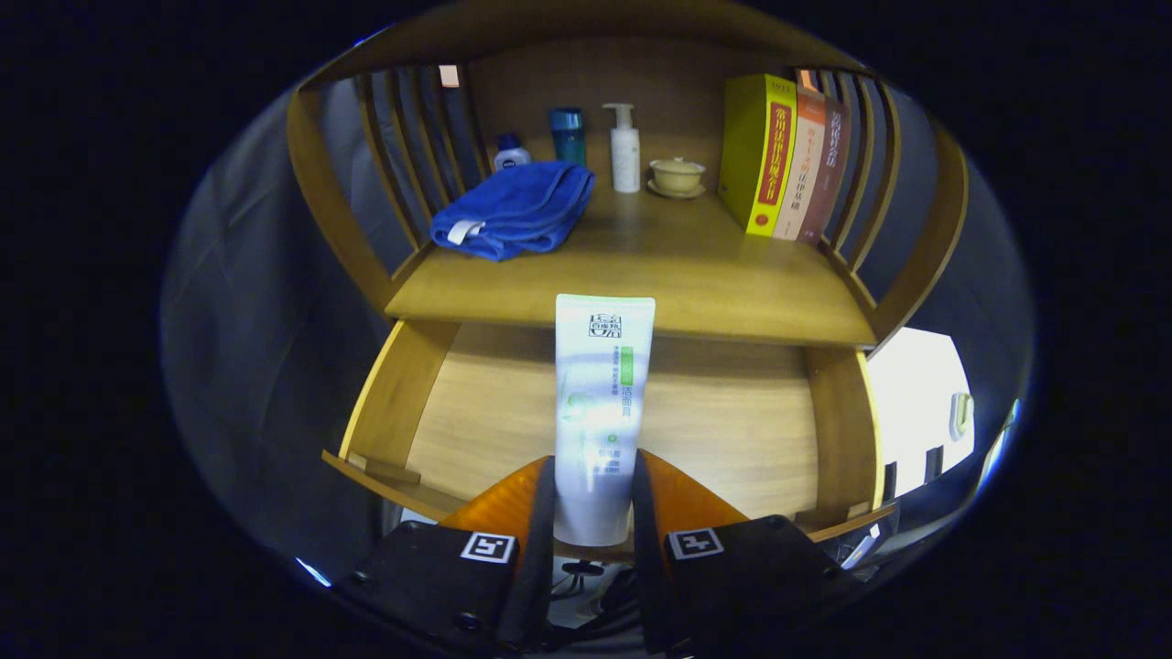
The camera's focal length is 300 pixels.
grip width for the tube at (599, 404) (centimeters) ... 4
